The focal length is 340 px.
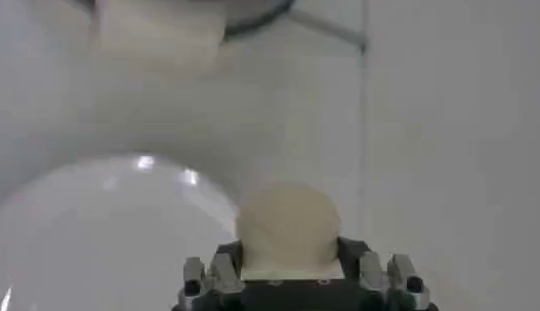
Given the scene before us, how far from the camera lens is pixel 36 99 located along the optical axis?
1.189 feet

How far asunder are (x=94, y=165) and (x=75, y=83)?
0.093 metres

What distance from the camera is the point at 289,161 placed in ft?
1.627

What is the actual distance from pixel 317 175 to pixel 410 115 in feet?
0.739

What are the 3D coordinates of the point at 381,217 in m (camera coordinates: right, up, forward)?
(0.186, -0.102, 0.555)

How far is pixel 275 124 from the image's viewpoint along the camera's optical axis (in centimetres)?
49.1

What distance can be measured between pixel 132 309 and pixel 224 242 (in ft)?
0.419

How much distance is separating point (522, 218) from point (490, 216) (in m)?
0.115

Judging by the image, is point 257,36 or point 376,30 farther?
point 376,30

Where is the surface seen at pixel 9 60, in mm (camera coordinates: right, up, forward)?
(-268, 98, 356)

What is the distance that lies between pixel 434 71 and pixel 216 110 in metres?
0.440

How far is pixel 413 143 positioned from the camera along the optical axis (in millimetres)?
602

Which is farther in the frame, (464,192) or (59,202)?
(464,192)

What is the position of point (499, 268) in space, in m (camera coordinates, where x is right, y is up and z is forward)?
(0.479, -0.235, 0.681)

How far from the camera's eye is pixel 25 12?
366mm

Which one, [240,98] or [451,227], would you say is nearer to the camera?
[240,98]

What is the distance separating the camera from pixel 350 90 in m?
0.557

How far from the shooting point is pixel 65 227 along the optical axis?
14.05 inches

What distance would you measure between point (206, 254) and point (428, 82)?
0.504 metres

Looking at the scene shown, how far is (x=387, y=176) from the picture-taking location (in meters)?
0.570

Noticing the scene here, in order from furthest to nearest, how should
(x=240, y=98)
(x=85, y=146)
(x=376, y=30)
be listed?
(x=376, y=30) → (x=240, y=98) → (x=85, y=146)

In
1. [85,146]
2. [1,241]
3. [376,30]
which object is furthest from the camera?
[376,30]

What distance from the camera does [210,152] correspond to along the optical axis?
0.443 meters
